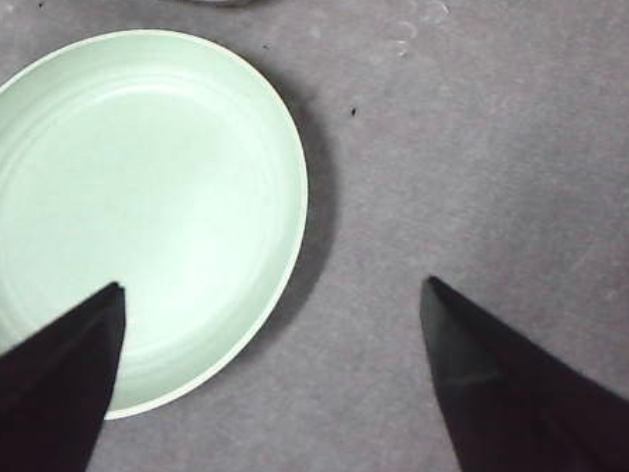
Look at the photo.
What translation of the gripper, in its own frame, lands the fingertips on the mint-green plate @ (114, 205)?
8.5 centimeters left; 7.9 centimeters down; 20.1 centimeters forward
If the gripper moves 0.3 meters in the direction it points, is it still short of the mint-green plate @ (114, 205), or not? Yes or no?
No
